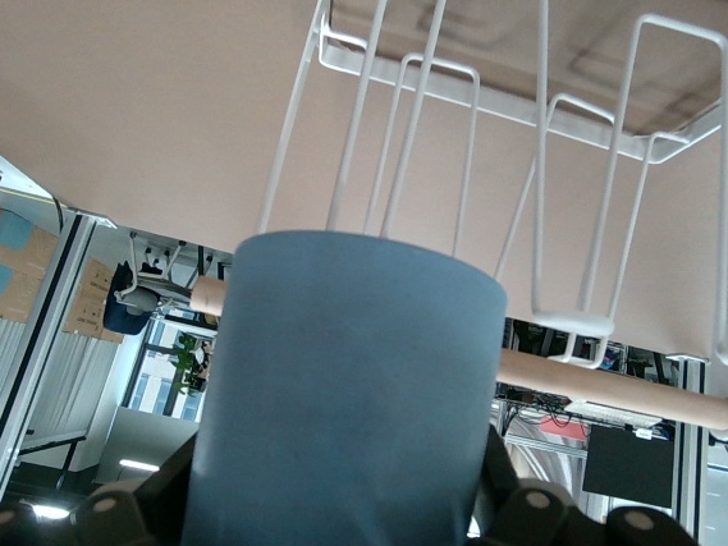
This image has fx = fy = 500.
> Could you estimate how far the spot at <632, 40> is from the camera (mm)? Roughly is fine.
approximately 210 millimetres
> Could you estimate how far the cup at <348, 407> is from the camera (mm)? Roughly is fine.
approximately 94 millimetres
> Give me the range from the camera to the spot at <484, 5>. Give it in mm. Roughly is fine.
approximately 244 millimetres
